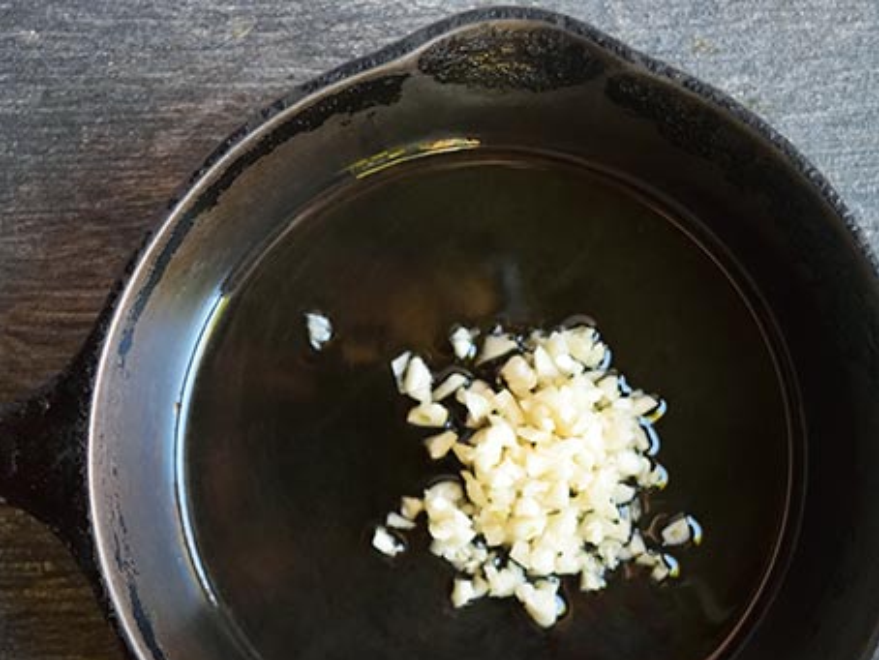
The real-world distance between the pile of minced garlic at (533, 469) and pixel (649, 196) is approximately 7.8 centimetres.
The pile of minced garlic is at a depth of 44.3 centimetres.
The distance between the lens and pixel (70, 297) is 46.7 centimetres.
The scene depth at the skillet interior is 45.8 centimetres.
As far as I can tell, pixel (649, 196) is 46.8 centimetres from the camera.
